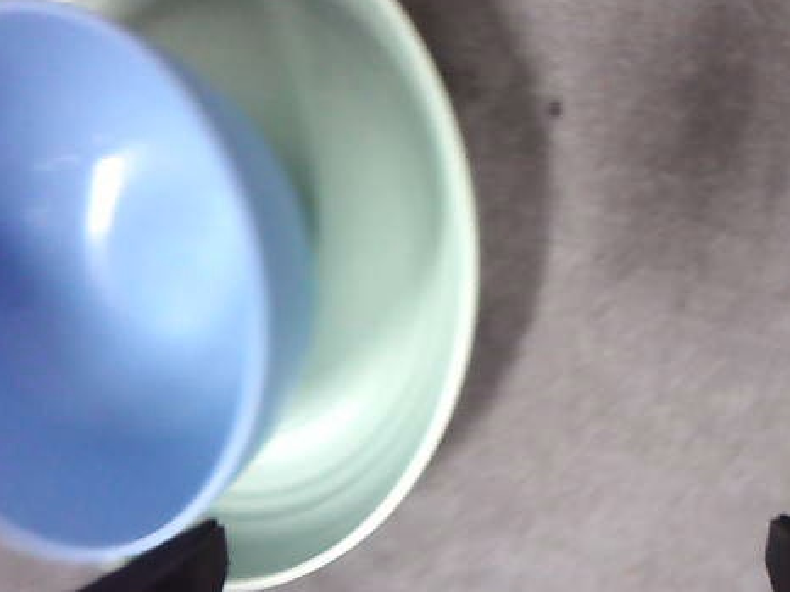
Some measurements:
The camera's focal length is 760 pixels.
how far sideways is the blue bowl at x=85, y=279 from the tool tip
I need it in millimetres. 129 millimetres left
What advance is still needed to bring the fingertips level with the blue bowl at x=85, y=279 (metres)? 0.130 metres
